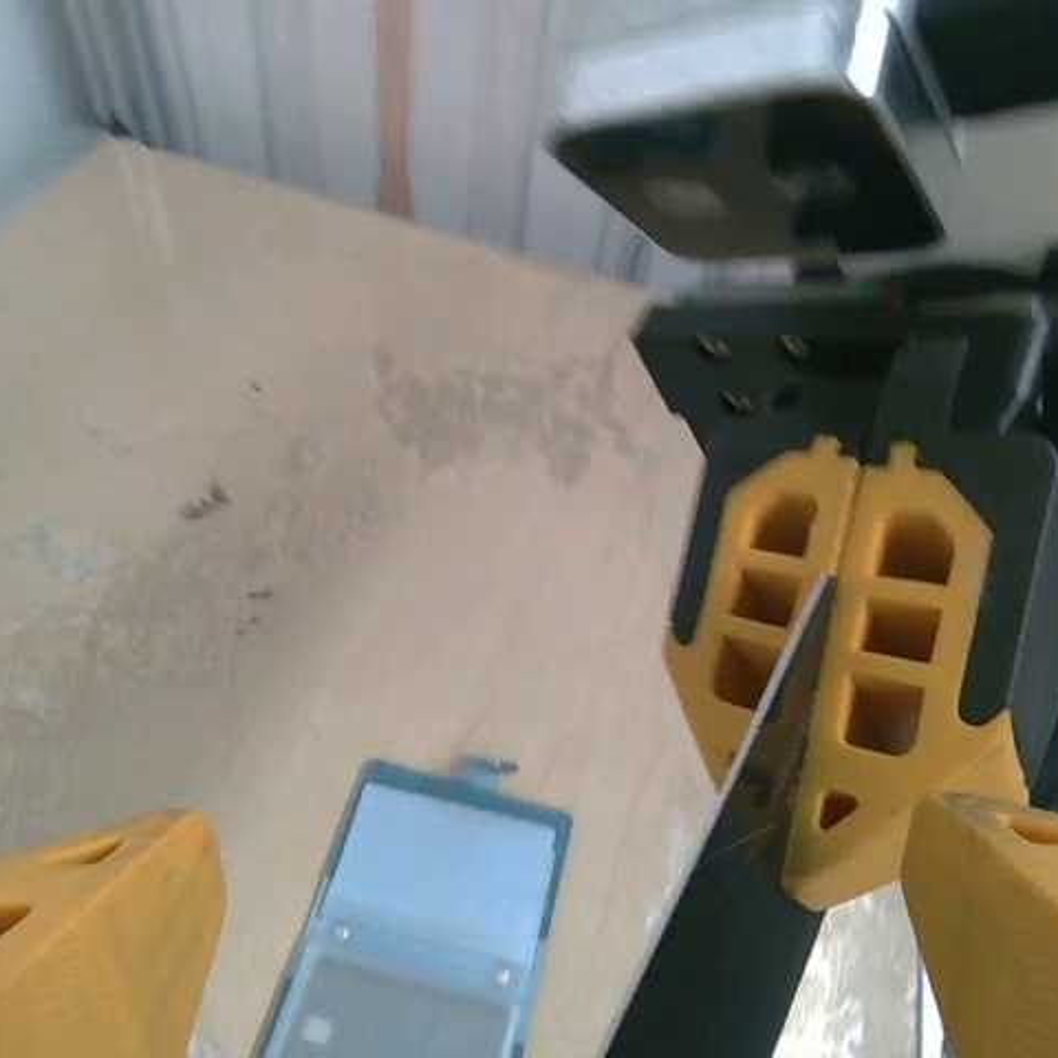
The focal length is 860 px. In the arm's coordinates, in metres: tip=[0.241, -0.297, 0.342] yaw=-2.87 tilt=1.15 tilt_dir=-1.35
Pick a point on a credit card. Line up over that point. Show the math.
Credit card: pixel (735, 957)
Spot straight below the gripper: below the image
Offset right in the image ~ 0.029 m
Offset up in the image ~ -0.004 m
Image right, in the arm's axes = (cos(yaw), sin(yaw)) = (cos(-2.87), sin(-2.87)) = (-0.963, -0.268)
Image up, in the arm's axes = (-sin(yaw), cos(yaw)) = (0.268, -0.963)
Move = offset right * image right + offset up * image up = 0.029 * (-0.963, -0.268) + (-0.004) * (0.268, -0.963) = (-0.029, -0.004) m
New position = tip + move = (0.241, -0.297) + (-0.029, -0.004) = (0.212, -0.301) m
Distance to move = sqrt((-0.029)**2 + (-0.004)**2) = 0.029 m
Lined up before the move (within 0.02 m)? 0.029 >= 0.02, so no
